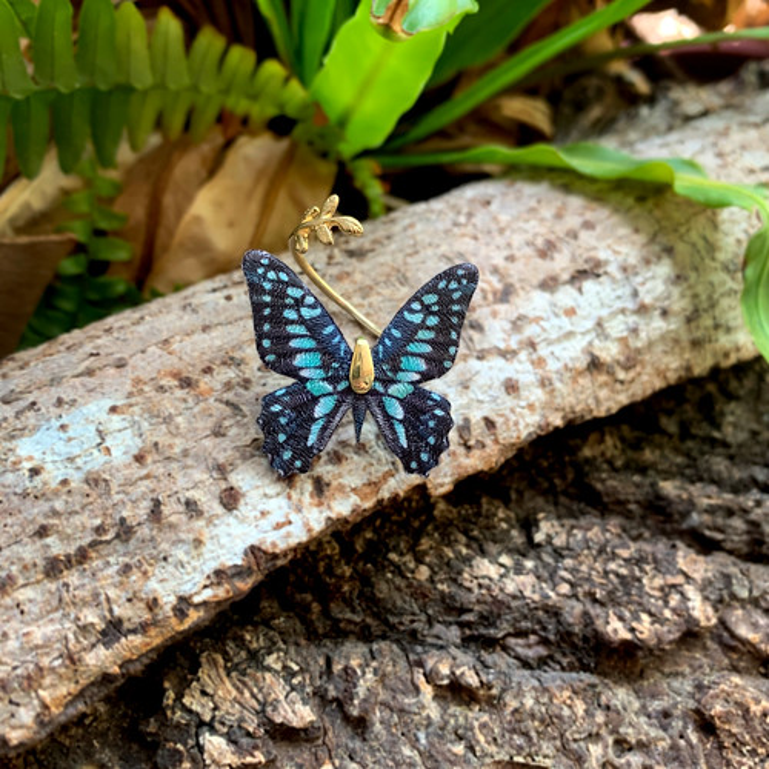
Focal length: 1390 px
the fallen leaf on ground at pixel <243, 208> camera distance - 32.9 cm
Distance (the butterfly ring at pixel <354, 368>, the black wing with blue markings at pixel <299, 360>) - 1.0 cm
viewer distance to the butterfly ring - 23.9 cm
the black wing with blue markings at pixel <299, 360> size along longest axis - 3.8 cm
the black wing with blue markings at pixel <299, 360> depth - 24.2 cm
